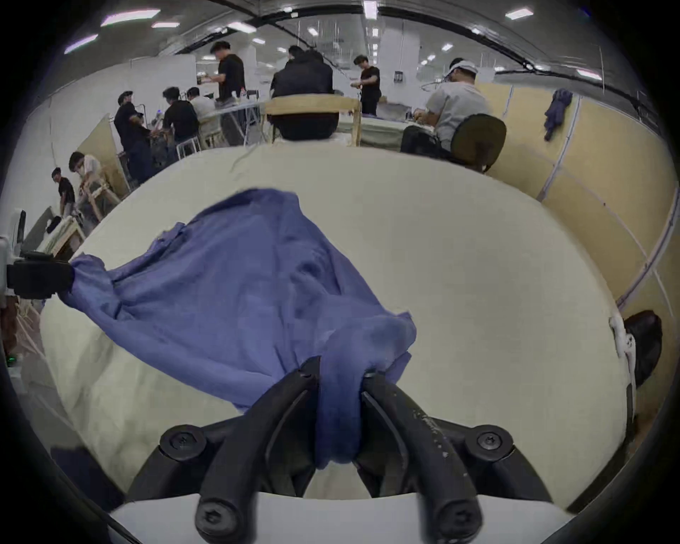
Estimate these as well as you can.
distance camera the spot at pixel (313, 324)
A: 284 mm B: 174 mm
B: 174 mm
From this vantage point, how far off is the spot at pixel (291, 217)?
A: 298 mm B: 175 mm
A: 298 mm
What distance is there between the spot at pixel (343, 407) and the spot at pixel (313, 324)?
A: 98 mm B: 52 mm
A: 98 mm
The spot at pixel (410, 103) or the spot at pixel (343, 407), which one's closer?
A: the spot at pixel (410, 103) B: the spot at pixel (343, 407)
B: the spot at pixel (343, 407)
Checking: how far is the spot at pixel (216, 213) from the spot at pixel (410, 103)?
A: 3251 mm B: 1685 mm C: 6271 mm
C: 6271 mm
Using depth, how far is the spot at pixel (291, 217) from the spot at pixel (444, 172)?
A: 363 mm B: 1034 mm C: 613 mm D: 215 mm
C: 613 mm
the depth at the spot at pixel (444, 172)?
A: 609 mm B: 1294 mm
A: 609 mm
